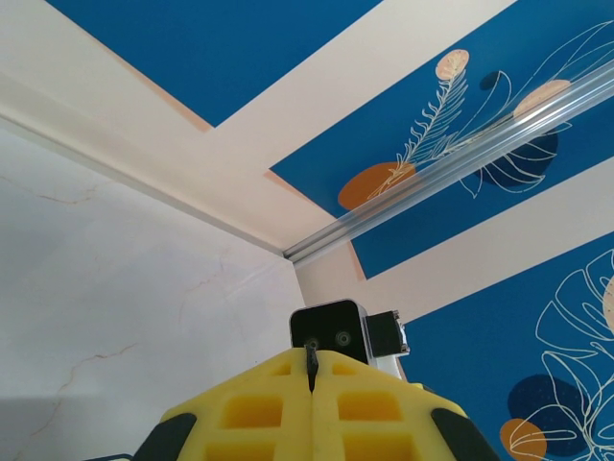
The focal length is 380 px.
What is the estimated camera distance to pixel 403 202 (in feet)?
2.563

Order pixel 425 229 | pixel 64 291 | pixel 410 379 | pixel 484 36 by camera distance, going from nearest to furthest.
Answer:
pixel 64 291, pixel 484 36, pixel 410 379, pixel 425 229

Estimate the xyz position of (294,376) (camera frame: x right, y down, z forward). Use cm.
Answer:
(-0.3, 3.0, 7.7)

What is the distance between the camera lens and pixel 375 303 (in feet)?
2.476

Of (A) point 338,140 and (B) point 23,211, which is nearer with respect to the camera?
(B) point 23,211

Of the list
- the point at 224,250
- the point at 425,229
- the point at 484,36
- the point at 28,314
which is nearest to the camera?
the point at 28,314

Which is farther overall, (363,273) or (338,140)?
(363,273)

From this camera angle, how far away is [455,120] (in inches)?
25.63

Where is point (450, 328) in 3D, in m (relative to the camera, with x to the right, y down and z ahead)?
(0.255, 0.176, 0.670)

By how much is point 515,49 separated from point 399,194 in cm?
31.9

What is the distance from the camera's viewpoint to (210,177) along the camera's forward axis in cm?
58.5

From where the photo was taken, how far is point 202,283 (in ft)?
1.740

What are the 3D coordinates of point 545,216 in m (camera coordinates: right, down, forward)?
(0.414, -0.023, 0.651)

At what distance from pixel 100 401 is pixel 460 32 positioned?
0.592 meters

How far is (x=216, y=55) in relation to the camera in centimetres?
42.4

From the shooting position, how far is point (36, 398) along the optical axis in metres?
0.290

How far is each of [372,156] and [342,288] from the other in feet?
0.956

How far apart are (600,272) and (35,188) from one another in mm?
773

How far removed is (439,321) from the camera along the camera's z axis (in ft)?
2.244

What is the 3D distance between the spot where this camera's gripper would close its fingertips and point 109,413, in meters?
0.322

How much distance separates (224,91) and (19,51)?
8.07 inches

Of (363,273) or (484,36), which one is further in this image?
(363,273)

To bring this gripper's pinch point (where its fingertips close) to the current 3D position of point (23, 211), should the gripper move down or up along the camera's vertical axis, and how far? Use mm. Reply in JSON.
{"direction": "up", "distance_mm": 52}

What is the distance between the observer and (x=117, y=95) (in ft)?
1.401

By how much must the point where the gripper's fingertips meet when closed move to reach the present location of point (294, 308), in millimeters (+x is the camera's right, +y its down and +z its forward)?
(-28, 116, 632)

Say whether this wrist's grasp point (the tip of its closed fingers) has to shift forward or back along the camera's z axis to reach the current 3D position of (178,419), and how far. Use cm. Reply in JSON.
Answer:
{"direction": "back", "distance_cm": 3.2}

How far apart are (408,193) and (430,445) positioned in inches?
29.50
